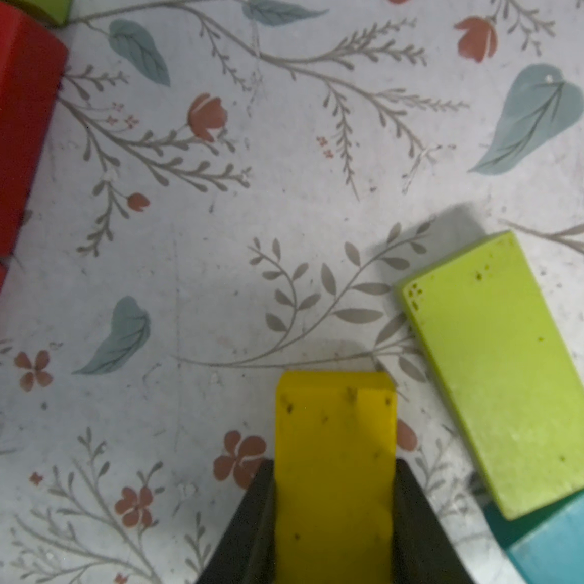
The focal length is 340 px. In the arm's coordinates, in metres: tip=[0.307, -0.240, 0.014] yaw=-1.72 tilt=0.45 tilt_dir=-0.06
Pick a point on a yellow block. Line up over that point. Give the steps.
Yellow block: pixel (334, 408)
Going straight down, the gripper lands at: (329, 477)
Gap right in the picture ≈ 0.003 m
Gap up in the picture ≈ 0.024 m
Picture right, in the arm's axes = (cos(yaw), sin(yaw)) = (cos(-1.72), sin(-1.72)) = (-0.149, -0.989)
Picture up, in the arm's axes = (-sin(yaw), cos(yaw)) = (0.989, -0.149)
Move = gap right × picture right + gap up × picture up = 0.003 × (-0.149, -0.989) + 0.024 × (0.989, -0.149) = (0.023, -0.007) m
New position = tip + move = (0.307, -0.240) + (0.023, -0.007) = (0.330, -0.247) m
Distance to move = √(0.023² + (-0.007)²) = 0.024 m
Lined up before the move (within 0.02 m)? 0.024 ≥ 0.02, so no
